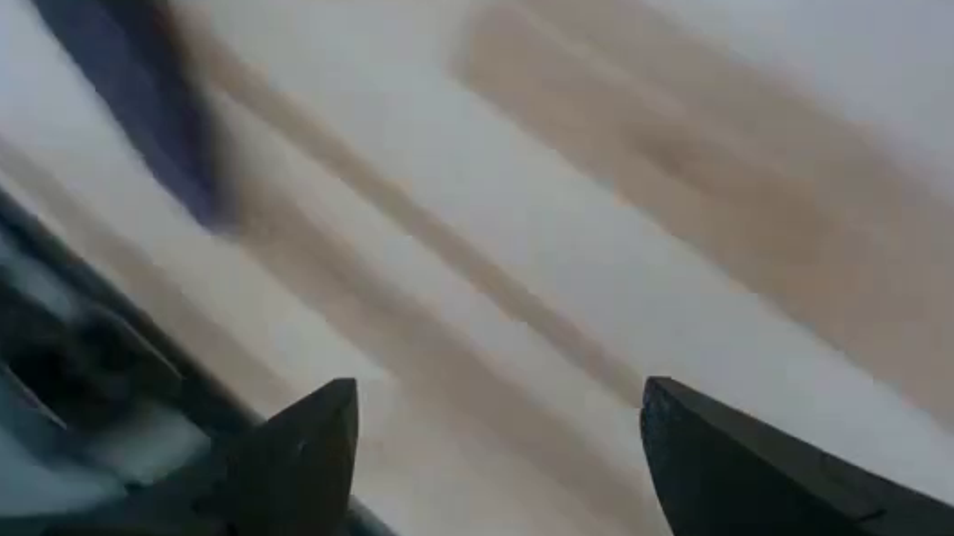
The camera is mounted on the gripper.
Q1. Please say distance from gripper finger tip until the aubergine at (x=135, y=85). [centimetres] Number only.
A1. 15.8

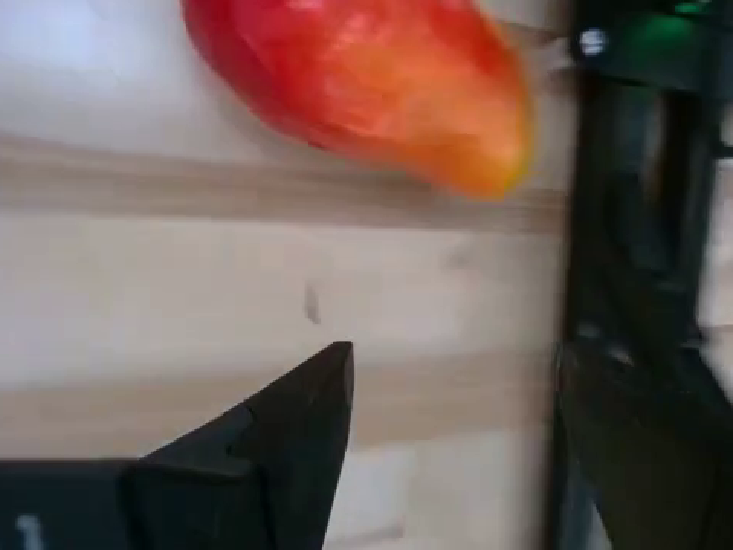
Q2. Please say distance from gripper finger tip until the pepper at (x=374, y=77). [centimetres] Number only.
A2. 8.8

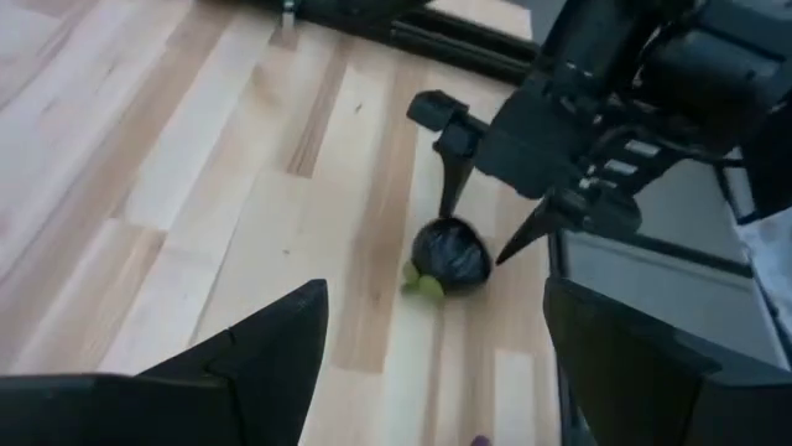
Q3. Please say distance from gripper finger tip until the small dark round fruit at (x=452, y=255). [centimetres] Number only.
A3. 18.8

